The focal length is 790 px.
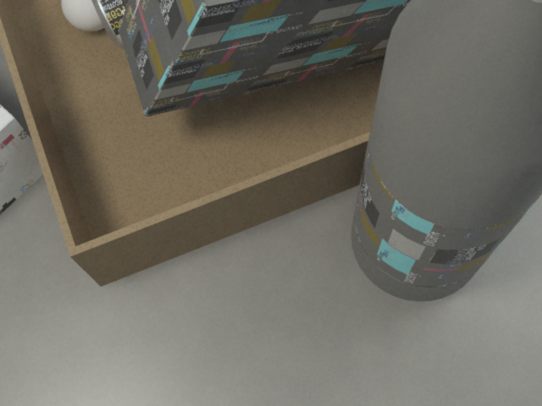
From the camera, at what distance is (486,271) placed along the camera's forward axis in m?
0.520

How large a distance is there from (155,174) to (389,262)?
0.183 m

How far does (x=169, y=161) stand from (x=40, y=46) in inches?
5.51

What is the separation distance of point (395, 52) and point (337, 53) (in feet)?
0.629

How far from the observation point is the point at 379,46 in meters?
0.512

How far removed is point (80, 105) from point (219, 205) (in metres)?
0.161

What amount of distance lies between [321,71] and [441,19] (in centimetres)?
24.8

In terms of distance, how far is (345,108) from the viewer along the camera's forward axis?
22.06 inches

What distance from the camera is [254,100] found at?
0.565m

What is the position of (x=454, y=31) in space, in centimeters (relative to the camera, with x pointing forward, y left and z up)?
(27.6, -6.4, 6.0)

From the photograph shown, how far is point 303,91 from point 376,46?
0.246ft

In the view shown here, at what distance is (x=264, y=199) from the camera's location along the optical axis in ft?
1.626

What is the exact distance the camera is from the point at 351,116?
21.98 inches

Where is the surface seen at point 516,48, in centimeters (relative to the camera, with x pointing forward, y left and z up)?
(26.3, -8.1, 5.1)

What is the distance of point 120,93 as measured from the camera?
1.874ft

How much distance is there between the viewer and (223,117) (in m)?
0.562

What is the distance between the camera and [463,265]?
435mm

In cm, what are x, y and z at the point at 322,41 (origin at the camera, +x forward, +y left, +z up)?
(45.8, -3.0, 9.4)
